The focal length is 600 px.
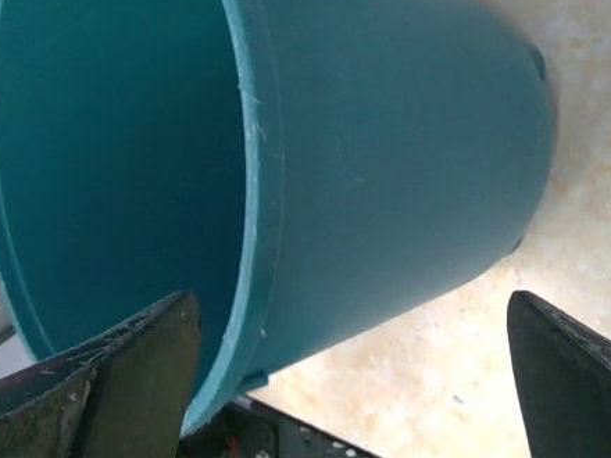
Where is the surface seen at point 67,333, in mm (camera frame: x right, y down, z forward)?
(-126, 56, 335)

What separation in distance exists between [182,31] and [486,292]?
10.63 inches

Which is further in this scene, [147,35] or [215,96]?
[215,96]

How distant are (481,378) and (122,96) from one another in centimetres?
31.4

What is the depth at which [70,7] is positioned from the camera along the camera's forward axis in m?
0.318

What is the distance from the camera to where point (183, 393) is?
137 millimetres

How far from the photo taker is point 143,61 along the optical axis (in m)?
0.352

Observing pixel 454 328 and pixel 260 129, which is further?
pixel 454 328

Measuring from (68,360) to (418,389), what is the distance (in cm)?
42.4

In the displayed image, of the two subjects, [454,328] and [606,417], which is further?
[454,328]

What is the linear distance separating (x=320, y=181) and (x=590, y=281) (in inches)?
10.05

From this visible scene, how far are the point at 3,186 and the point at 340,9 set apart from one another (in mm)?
223

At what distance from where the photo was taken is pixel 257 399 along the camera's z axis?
2.144 feet

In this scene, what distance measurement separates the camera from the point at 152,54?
35.2 cm

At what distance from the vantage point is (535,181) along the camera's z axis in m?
0.351

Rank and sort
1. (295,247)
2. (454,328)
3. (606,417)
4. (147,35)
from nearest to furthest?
(606,417) → (295,247) → (147,35) → (454,328)

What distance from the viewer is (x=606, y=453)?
85 mm

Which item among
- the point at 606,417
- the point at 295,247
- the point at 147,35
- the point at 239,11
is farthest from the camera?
the point at 147,35

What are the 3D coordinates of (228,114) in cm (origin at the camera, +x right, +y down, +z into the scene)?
(-4.9, -7.4, 39.3)

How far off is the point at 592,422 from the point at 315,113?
0.130 m

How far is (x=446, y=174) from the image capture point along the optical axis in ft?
0.847

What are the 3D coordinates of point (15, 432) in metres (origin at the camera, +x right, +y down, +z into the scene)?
(-0.034, 0.024, 0.074)

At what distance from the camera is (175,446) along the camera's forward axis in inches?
5.16
